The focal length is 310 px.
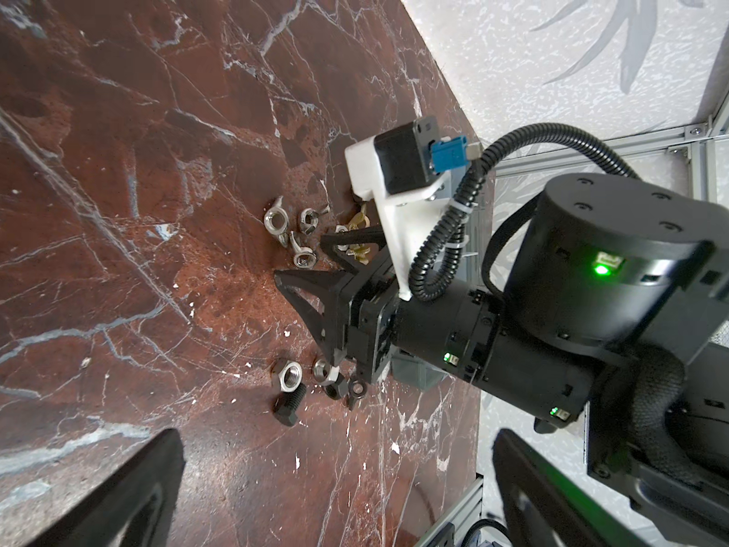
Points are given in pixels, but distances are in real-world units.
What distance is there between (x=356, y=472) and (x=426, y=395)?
0.19 metres

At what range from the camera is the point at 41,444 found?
139mm

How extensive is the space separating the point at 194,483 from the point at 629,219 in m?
0.28

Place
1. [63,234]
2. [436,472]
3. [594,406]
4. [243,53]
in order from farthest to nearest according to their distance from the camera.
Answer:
[436,472], [243,53], [594,406], [63,234]

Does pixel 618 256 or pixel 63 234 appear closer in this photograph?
pixel 618 256

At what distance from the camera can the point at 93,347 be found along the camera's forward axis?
155mm

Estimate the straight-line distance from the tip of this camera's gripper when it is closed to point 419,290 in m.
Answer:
0.10

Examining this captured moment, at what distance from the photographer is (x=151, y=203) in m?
0.18

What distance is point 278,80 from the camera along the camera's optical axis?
252 millimetres

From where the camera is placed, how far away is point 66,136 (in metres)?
0.14

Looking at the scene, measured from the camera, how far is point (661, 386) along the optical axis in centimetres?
14.0

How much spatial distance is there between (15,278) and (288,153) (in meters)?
0.19

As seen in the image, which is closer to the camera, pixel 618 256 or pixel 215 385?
pixel 618 256

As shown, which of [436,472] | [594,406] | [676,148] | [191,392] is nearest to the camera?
[594,406]

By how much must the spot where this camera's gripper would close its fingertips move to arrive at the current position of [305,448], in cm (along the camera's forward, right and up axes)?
(19.1, -4.8, -10.3)

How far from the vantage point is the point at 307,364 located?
0.936ft

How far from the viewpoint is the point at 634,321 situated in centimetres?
13.7

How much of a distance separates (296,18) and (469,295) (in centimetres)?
26.5

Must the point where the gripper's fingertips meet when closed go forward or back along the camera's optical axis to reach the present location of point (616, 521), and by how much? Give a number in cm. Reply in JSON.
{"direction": "back", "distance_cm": 2.5}

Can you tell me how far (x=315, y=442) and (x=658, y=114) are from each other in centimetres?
82.7

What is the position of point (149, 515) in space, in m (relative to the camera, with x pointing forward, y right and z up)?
(0.076, -0.057, -0.060)

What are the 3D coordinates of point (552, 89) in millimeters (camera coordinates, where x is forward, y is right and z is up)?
(597, 346, 320)

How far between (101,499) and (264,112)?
0.806ft

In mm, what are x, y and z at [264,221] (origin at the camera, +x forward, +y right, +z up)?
(239, -80, 38)

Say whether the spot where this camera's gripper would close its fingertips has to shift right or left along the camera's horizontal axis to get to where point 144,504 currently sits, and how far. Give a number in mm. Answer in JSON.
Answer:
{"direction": "left", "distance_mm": 46}

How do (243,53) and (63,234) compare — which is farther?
(243,53)

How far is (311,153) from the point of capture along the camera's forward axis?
28.4cm
